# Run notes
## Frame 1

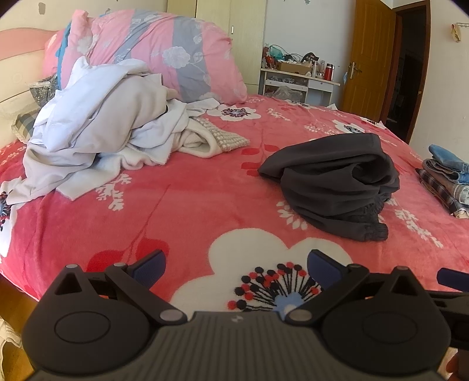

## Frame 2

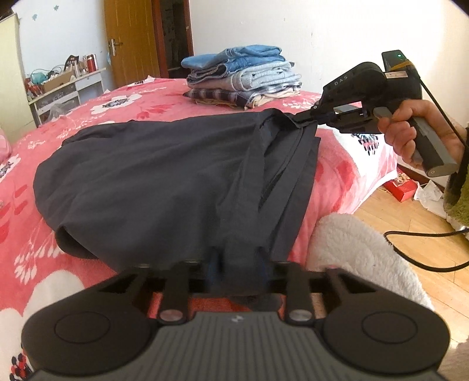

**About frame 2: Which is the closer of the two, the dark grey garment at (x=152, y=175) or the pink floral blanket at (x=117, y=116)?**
dark grey garment

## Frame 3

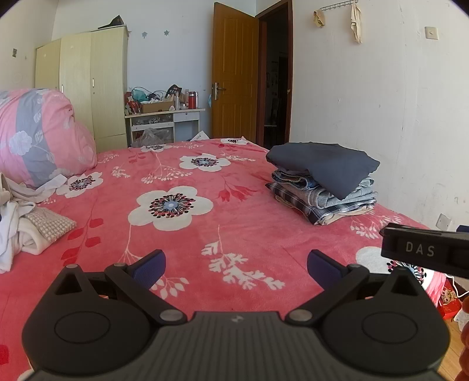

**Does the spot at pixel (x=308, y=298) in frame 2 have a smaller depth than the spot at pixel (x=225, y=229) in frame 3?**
Yes.

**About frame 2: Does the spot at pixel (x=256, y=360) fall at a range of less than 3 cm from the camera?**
No.

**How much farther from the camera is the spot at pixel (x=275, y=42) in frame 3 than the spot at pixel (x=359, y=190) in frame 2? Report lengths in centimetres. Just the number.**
218.1

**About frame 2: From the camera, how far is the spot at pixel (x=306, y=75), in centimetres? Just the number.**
121.5

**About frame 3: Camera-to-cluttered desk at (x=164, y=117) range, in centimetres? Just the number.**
212.1

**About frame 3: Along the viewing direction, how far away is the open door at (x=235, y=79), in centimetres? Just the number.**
231.2

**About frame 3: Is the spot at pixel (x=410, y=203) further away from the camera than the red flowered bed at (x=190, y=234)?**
Yes.

